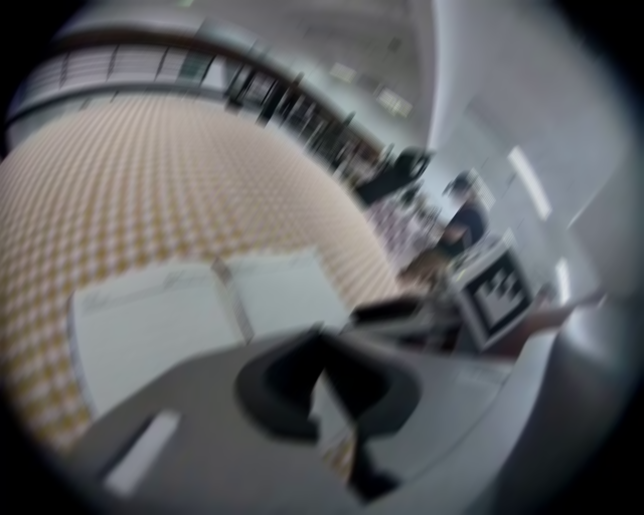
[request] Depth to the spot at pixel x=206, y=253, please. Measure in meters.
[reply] 0.143 meters from the camera.
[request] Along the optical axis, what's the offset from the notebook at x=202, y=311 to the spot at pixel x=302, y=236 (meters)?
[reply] Roughly 0.141 meters.
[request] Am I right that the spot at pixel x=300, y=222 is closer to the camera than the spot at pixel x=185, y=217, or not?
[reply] nope
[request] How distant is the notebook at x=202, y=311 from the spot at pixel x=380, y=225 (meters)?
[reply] Just about 1.551 meters.
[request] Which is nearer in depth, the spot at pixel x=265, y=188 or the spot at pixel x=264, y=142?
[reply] The spot at pixel x=265, y=188 sits closer.
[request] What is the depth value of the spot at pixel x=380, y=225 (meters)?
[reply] Estimated at 1.451 meters.
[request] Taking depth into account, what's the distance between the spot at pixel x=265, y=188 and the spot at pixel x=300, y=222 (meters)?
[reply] I get 0.094 meters.
